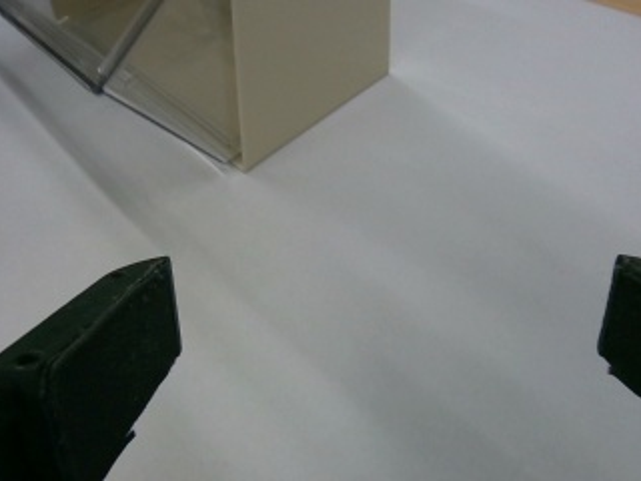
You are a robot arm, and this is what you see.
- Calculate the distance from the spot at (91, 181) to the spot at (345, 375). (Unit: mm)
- ~191 millimeters
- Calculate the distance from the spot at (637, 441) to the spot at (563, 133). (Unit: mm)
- ~167 millimeters
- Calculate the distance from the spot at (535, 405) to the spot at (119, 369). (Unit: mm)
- ~149 millimeters
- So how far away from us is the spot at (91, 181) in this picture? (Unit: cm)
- ~26.3 centimeters
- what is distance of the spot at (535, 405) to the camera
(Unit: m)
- ~0.159 meters
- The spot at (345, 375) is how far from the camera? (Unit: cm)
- ~17.6 centimeters
